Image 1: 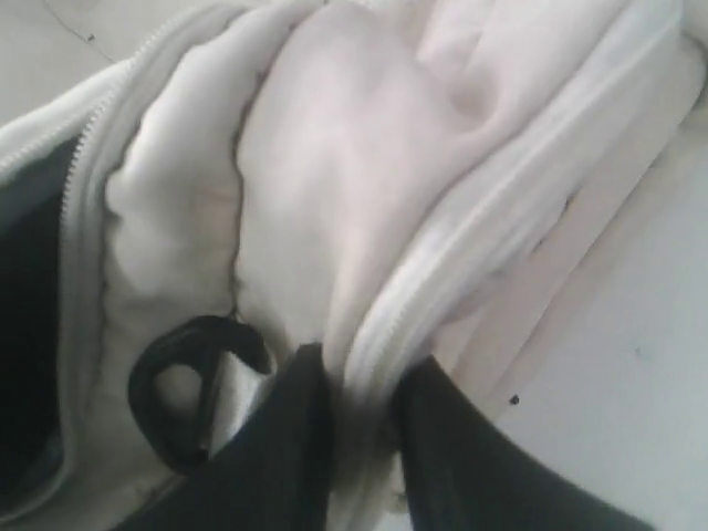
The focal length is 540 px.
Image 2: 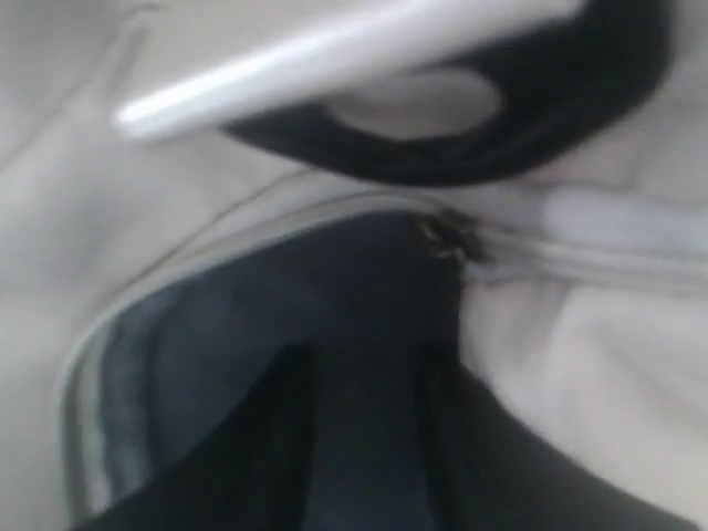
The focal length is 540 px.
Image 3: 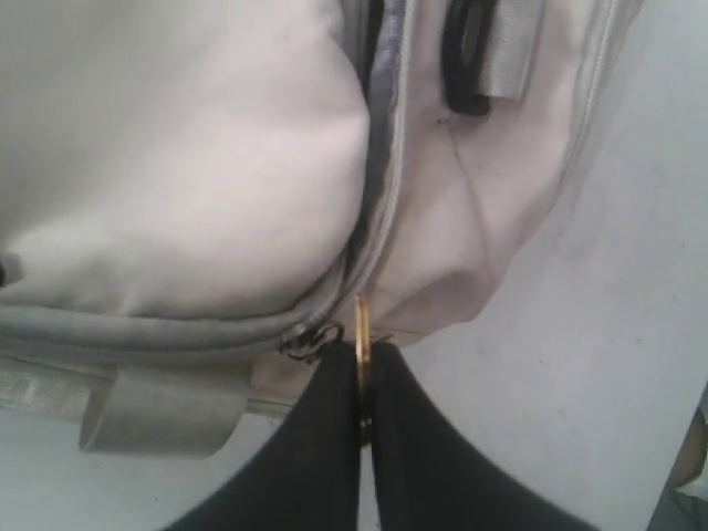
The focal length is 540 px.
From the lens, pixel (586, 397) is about 362 mm away.
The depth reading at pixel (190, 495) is 289 mm.
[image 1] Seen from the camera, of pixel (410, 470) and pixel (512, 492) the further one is pixel (410, 470).
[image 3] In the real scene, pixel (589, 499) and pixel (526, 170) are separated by 283 mm, point to point.
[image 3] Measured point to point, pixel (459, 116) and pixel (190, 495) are 238 mm apart.
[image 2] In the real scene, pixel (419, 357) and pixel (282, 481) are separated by 41 mm, point to point.
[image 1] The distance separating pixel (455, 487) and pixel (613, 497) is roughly 172 mm.
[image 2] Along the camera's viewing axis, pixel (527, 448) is 76 mm out.
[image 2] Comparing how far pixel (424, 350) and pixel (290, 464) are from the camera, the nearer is pixel (290, 464).
